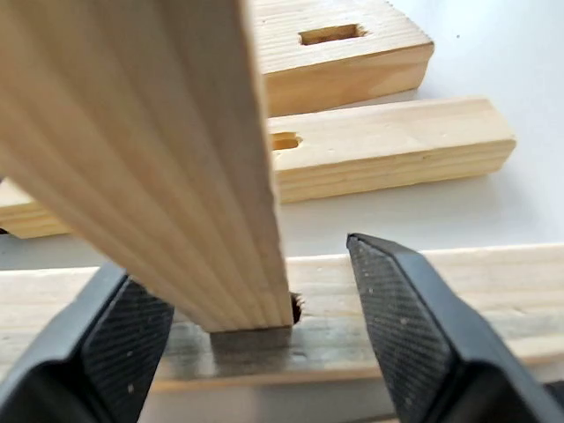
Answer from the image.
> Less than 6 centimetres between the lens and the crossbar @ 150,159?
yes
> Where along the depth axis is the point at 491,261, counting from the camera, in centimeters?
9.2 centimetres
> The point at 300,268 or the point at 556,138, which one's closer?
the point at 300,268
